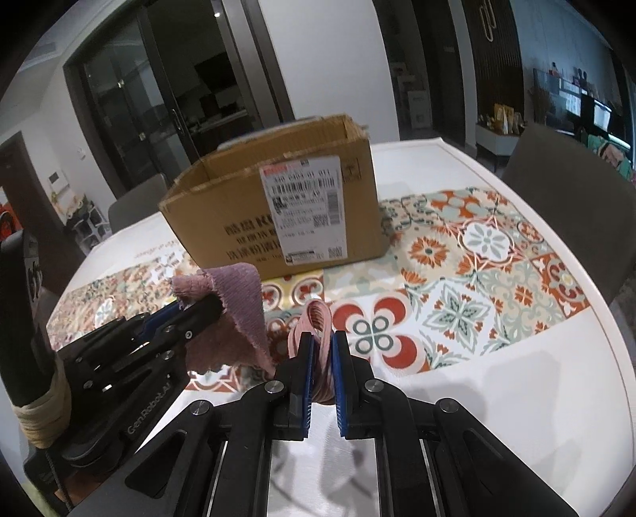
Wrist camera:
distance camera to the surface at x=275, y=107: 118.9 centimeters
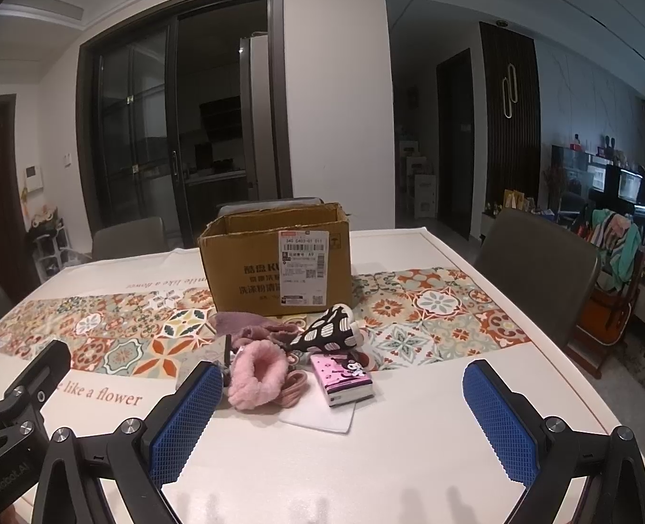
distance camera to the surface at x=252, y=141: 172.4 centimeters
